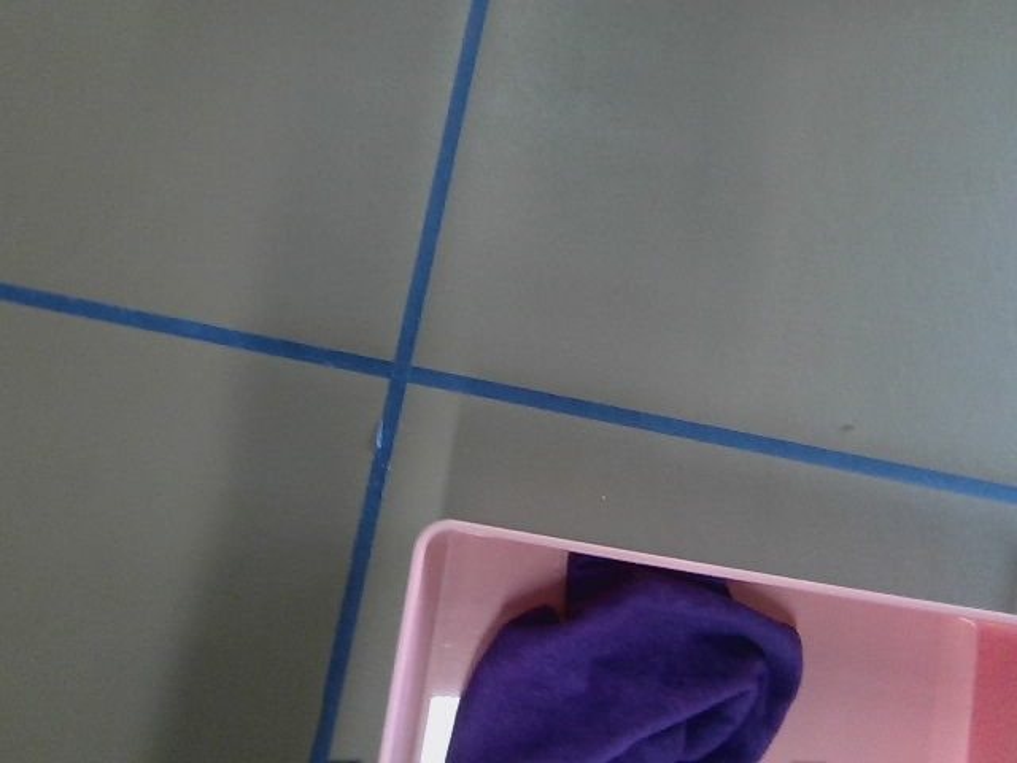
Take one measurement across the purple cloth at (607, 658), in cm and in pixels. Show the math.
Physical size ≈ 17.3 cm
Edges: (482, 658), (801, 658)
Size in the image = 801 − 482 = 319 px
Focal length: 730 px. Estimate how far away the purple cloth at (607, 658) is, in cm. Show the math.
Distance from the camera = focal length × physical size ÷ size in the image = 730 × 17.3 ÷ 319 = 39.6 cm
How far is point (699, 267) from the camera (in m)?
0.442
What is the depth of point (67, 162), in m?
0.435
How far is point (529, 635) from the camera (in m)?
0.385
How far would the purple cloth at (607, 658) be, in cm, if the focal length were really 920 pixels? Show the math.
Distance from the camera = focal length × physical size ÷ size in the image = 920 × 17.3 ÷ 319 = 49.9 cm
